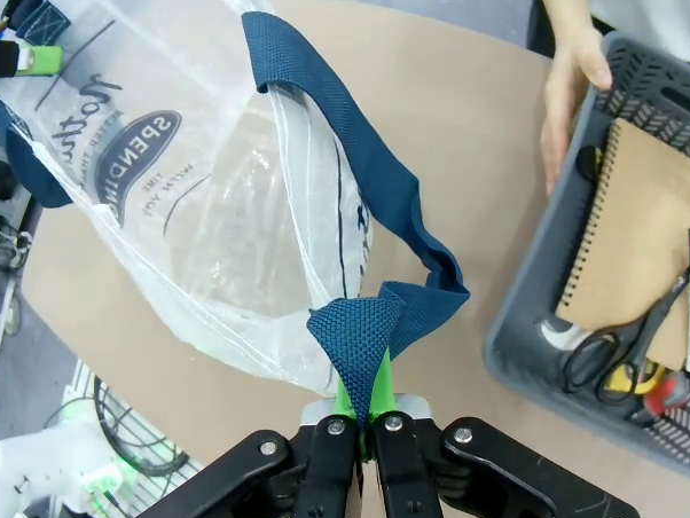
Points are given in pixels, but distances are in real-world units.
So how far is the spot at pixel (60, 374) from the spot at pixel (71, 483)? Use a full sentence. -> The spot at pixel (71, 483) lies at a distance from the spot at pixel (60, 374) of about 1702 mm.
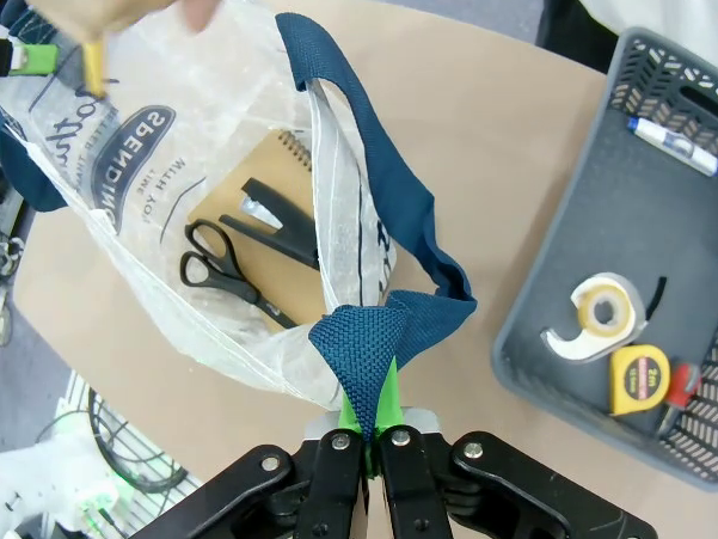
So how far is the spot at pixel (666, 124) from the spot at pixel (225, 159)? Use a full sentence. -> The spot at pixel (225, 159) lies at a distance from the spot at pixel (666, 124) of about 473 mm.
